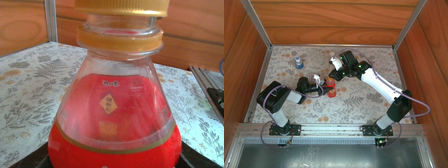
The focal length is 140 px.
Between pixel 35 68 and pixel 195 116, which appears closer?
pixel 195 116

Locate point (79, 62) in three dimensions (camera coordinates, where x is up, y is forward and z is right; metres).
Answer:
(0.082, 0.531, -0.127)

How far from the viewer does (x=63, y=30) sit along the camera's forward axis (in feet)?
2.411

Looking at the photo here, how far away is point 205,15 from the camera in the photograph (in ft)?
1.785

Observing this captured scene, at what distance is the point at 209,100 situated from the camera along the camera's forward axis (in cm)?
40.8

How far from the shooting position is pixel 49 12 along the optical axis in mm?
691

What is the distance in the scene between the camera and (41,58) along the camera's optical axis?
52.4 cm

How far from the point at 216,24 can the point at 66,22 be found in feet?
2.262

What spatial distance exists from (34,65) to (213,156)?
1.744ft

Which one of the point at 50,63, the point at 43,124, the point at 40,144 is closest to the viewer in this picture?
the point at 40,144

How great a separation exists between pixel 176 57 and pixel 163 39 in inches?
4.29

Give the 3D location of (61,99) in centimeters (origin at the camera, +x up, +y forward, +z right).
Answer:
(-3.8, 32.8, -12.2)

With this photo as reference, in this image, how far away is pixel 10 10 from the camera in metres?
0.524

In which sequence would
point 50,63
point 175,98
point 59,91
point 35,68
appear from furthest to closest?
1. point 50,63
2. point 35,68
3. point 175,98
4. point 59,91

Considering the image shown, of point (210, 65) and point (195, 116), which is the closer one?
point (195, 116)

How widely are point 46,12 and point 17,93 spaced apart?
0.541 m

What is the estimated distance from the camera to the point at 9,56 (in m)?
0.499

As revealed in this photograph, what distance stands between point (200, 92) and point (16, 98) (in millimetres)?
529

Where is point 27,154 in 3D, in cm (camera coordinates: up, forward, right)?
(-10.8, 20.7, -13.0)

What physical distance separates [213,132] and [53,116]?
346 millimetres

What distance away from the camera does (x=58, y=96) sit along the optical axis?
0.338 m

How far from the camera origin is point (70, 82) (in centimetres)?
39.6

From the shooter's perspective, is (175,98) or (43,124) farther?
(175,98)
